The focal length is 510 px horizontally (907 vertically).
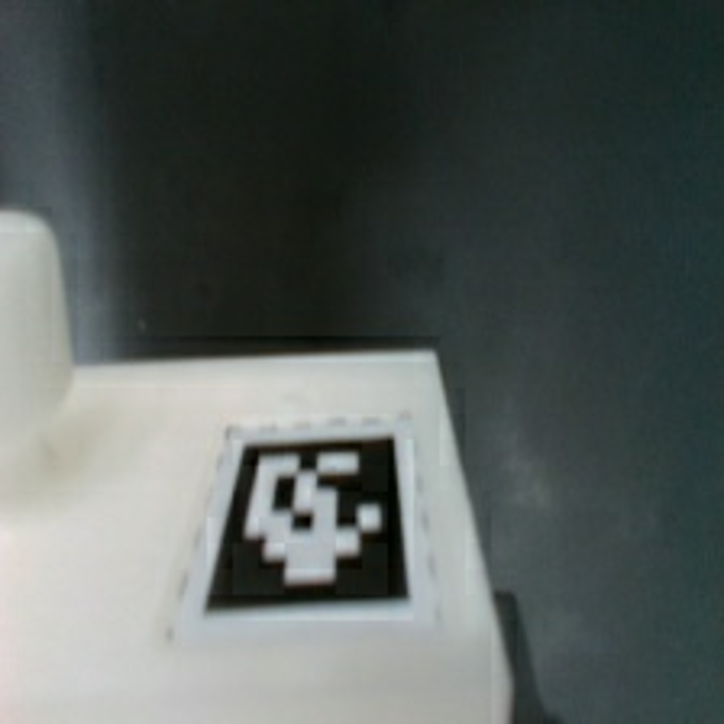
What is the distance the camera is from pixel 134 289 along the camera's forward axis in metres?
0.131

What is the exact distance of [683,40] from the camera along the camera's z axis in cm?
11.8

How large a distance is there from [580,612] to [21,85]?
0.551 ft

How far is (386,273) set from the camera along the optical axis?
0.130 m

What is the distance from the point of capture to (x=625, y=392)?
137 mm

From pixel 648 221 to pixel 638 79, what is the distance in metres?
0.020

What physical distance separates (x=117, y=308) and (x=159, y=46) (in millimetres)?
40

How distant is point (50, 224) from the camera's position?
128 mm

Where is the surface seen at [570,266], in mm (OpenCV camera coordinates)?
(51, -13, 130)

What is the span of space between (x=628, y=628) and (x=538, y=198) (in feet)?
0.266

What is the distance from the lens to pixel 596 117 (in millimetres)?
122

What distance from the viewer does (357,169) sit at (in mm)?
125

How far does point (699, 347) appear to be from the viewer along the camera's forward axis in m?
0.134

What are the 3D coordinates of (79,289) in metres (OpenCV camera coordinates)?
(-0.074, -0.010, 0.131)

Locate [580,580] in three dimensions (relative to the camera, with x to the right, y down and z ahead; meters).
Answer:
(0.062, 0.037, 0.149)

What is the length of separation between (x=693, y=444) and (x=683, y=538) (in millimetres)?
17

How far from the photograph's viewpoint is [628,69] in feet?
0.392

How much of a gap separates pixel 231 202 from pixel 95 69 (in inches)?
1.37
